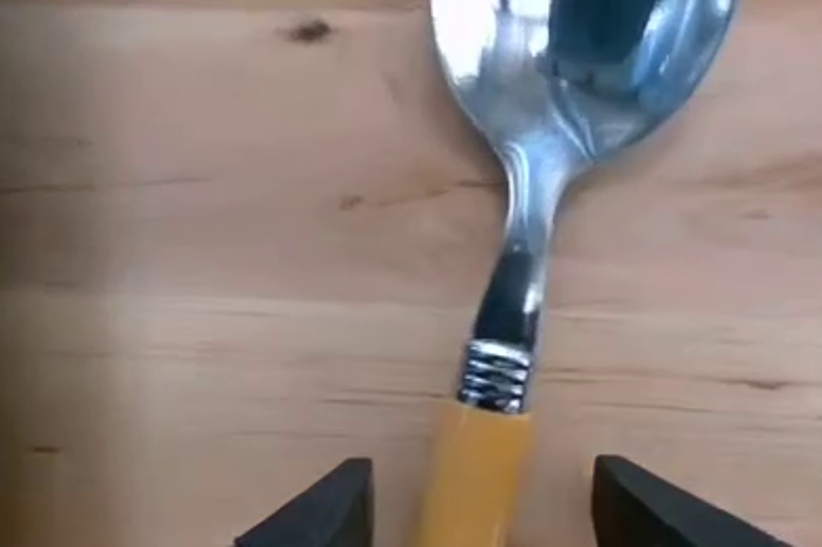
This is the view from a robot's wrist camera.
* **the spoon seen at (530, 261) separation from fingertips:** 4 centimetres.
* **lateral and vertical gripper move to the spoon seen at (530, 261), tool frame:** Right by 1 centimetre, up by 3 centimetres.
